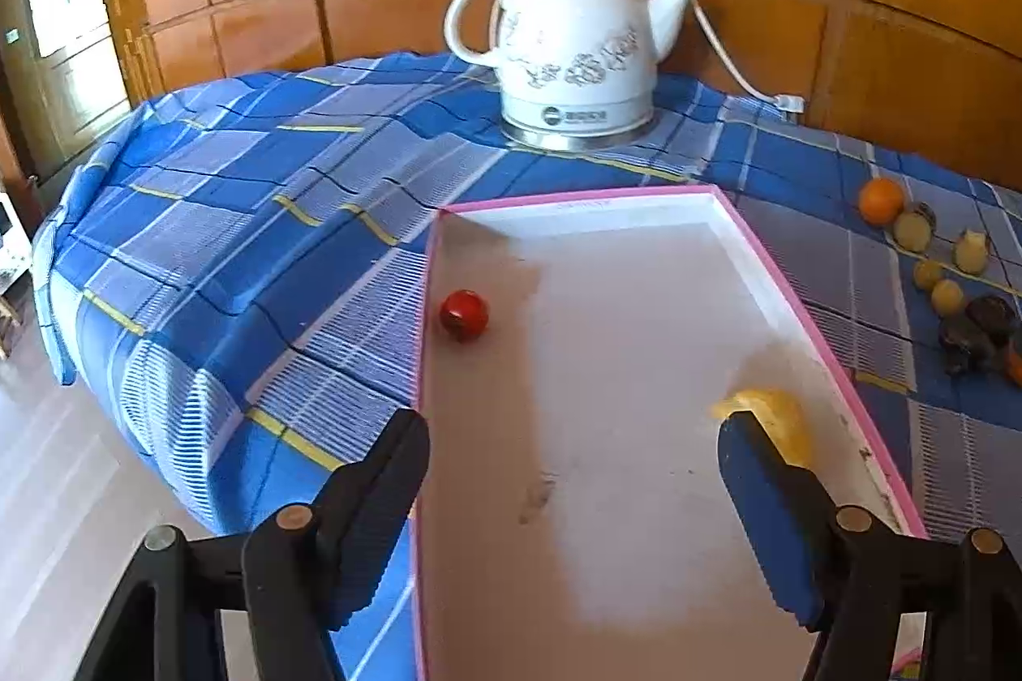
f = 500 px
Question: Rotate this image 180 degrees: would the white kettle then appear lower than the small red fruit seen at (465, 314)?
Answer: Yes

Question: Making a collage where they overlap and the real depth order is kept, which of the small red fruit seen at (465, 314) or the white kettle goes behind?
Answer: The white kettle

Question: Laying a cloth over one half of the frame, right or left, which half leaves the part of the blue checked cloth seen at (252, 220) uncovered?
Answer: Right

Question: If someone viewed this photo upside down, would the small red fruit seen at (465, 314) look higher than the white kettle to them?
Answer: Yes

